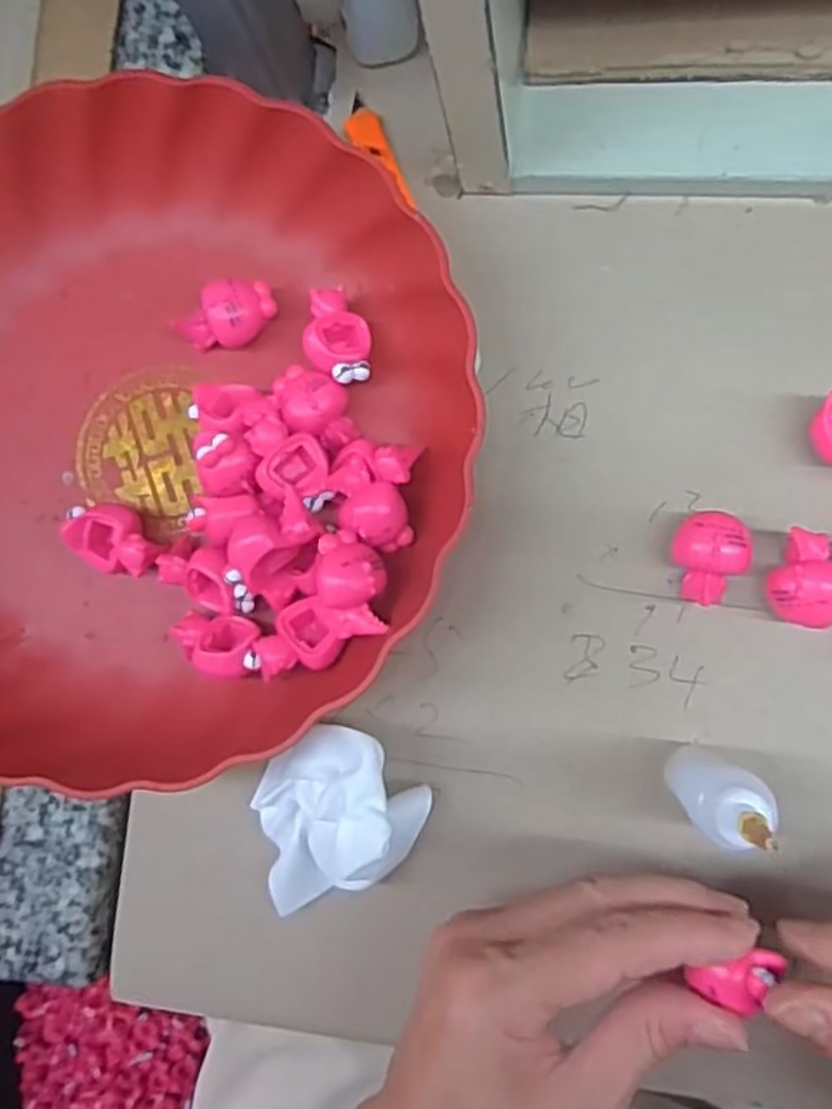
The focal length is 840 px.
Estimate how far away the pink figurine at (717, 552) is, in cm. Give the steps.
Edges: (710, 510), (710, 606)
Actual span ≈ 3.4 cm
Span in pixels = 606 − 510 = 96 px
Distance = focal length × actual span ÷ span in pixels = 840 × 3.4 ÷ 96 = 29.8 cm
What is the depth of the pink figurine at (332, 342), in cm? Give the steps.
Edges: (339, 289), (339, 383)
Actual span ≈ 3.6 cm
Span in pixels = 383 − 289 = 94 px
Distance = focal length × actual span ÷ span in pixels = 840 × 3.6 ÷ 94 = 32.2 cm
